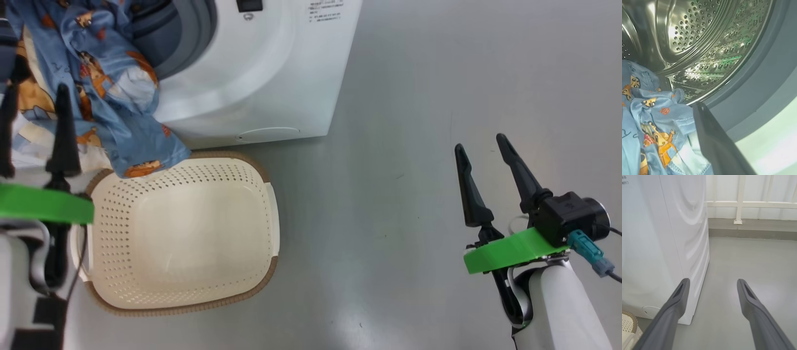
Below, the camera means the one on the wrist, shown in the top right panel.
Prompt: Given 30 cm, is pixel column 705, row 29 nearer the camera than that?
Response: no

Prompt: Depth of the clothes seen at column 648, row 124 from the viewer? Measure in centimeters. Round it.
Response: 19

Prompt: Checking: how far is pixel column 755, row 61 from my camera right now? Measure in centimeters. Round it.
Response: 22

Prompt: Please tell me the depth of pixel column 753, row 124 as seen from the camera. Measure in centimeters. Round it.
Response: 20

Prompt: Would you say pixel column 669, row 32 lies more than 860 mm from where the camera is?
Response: no

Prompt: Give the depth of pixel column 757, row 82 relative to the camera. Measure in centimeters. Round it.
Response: 21

